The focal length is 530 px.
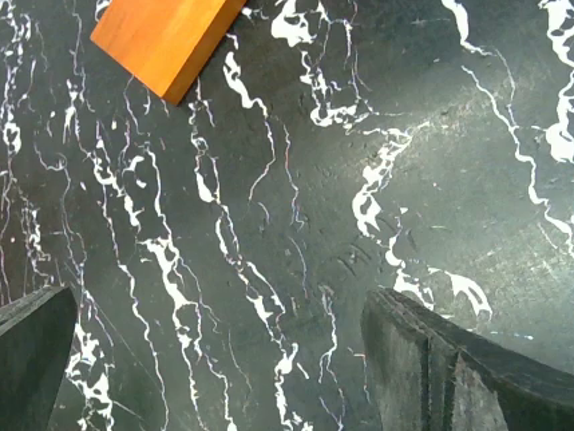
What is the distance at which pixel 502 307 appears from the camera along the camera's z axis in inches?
10.87

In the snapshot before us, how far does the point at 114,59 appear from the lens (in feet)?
1.519

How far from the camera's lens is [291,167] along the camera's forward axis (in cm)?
35.3

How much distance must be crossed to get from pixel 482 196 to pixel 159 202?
0.230 metres

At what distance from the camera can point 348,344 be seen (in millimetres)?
309

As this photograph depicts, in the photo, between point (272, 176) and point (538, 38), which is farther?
point (272, 176)

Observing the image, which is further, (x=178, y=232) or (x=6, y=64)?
(x=6, y=64)

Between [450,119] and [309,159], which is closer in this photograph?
[450,119]

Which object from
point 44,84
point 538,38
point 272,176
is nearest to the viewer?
point 538,38

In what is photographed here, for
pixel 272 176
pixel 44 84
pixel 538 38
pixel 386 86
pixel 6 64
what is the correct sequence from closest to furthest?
1. pixel 538 38
2. pixel 386 86
3. pixel 272 176
4. pixel 44 84
5. pixel 6 64

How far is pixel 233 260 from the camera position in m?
0.359

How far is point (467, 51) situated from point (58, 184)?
0.352 metres

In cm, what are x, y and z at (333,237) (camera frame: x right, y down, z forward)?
(2.8, 1.4, 32.8)

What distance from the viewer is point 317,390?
31.1 cm

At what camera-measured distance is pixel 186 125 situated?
40.5cm

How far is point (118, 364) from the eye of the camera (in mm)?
387

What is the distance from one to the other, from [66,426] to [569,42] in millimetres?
428

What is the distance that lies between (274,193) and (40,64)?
0.322 m

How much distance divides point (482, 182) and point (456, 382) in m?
0.225

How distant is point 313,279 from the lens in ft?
1.076

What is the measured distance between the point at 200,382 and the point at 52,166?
0.257 metres

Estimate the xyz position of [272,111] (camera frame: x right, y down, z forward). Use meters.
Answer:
(-0.011, -0.072, 0.370)

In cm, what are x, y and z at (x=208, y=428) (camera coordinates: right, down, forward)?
(-5.2, 14.1, 33.9)
